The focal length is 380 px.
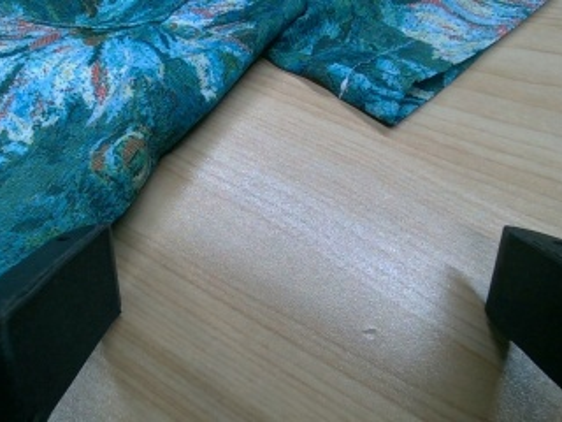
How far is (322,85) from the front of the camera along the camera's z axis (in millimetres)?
130

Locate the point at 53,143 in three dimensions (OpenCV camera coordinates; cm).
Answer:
(-6.4, -1.9, 10.4)

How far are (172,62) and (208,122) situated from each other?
0.80 inches

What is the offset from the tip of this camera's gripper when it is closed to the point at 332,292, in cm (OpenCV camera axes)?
(0.9, 1.4, -1.6)

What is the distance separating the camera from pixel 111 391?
0.084m

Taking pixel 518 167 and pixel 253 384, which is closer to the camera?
pixel 253 384

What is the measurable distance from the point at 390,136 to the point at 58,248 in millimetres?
97

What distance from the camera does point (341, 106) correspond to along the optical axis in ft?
0.414

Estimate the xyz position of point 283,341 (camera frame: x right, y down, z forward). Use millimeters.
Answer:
(1, 31, 91)

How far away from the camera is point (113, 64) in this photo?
11.5 cm

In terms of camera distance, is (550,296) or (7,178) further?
(7,178)

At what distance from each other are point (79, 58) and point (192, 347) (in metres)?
0.094

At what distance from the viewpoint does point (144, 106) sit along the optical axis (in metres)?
0.102

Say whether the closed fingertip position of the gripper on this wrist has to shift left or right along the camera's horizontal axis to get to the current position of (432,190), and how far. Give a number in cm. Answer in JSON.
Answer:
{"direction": "right", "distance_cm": 3.9}

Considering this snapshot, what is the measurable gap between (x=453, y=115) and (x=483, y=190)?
0.093 feet

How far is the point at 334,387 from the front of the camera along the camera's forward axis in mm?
87

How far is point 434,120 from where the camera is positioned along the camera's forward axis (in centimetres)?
12.4

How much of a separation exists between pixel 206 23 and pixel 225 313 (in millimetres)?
98

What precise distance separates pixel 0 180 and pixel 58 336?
0.192 feet

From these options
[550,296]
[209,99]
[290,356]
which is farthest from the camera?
[209,99]

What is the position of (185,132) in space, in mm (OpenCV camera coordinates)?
(-29, -23, 113)

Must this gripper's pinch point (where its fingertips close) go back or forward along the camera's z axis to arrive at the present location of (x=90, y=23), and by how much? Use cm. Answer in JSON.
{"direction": "forward", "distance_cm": 2.1}

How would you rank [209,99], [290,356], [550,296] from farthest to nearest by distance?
[209,99]
[290,356]
[550,296]

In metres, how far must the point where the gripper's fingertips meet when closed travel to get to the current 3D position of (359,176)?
0.025

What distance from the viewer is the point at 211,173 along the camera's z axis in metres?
0.113

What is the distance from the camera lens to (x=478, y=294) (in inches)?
3.86

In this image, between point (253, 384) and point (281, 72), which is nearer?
point (253, 384)
